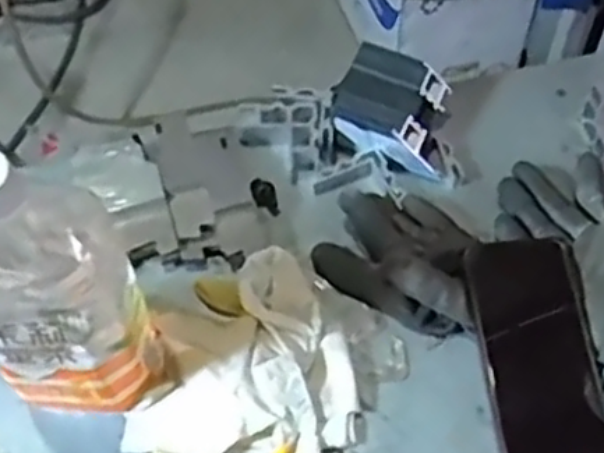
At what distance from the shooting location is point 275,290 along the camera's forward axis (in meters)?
0.619

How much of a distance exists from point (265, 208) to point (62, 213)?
0.214 m

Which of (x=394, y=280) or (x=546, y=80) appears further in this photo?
(x=546, y=80)

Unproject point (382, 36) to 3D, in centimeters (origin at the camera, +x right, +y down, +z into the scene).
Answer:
(16.8, -38.8, 181.0)

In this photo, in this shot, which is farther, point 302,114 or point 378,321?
point 302,114

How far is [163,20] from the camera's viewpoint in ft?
6.791

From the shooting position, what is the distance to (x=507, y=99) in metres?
0.730

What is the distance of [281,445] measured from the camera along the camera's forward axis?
57.1 centimetres

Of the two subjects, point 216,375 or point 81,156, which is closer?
point 216,375

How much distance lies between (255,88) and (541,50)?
2.189 ft

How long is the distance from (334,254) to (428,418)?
5.49 inches

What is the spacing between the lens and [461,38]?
6.019ft

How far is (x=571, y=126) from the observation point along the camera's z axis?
2.367ft

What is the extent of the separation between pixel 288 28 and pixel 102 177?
1518 mm

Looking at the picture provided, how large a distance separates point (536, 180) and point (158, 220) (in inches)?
11.24

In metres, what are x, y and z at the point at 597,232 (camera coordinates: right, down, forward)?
(0.219, 0.004, 0.634)

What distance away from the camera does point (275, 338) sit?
60.3 cm

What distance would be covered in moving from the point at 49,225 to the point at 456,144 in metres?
0.355

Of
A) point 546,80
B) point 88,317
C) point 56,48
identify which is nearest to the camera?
point 88,317

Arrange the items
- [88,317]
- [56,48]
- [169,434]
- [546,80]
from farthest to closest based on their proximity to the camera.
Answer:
[56,48] → [546,80] → [169,434] → [88,317]

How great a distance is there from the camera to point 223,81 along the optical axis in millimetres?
2099

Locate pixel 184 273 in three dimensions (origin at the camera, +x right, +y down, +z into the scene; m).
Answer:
(-0.084, 0.035, 0.650)

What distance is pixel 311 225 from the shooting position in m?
0.675
